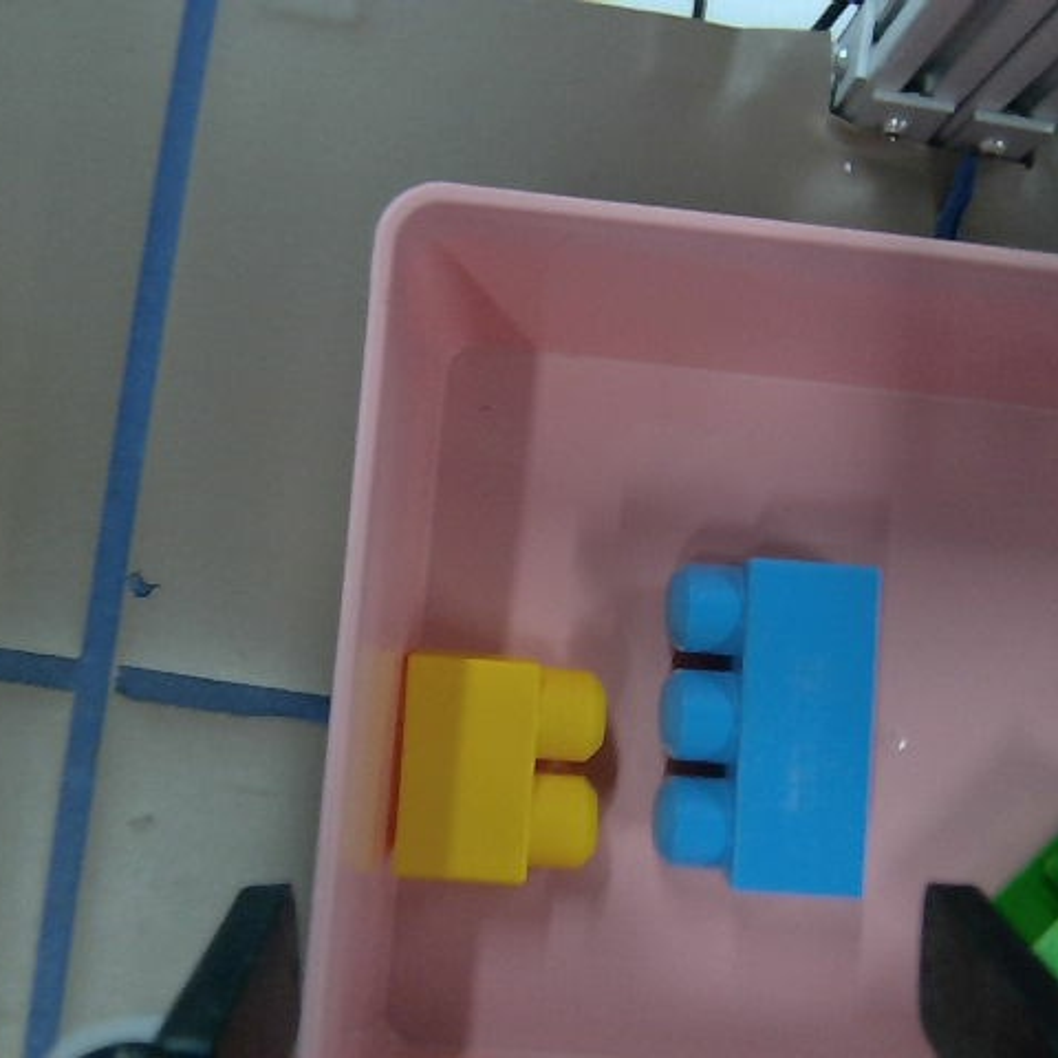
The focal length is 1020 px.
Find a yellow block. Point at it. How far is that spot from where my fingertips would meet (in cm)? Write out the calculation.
Where the fingertips would meet: pixel (616, 899), depth: about 16.0 cm
Yellow block: pixel (479, 816), depth: about 28.7 cm
Ahead = object depth - fingertip depth = 28.7 - 16.0 = 12.7 cm
Right of the fingertips: about -2.9 cm
Down from the fingertips: about 2.2 cm
Total distance = sqrt(ahead^2 + right^2 + down^2) = sqrt(12.7^2 + (-2.9)^2 + 2.2^2) = 13.2 cm
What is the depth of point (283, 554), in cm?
32.3
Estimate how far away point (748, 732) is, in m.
0.289
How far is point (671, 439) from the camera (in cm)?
32.6
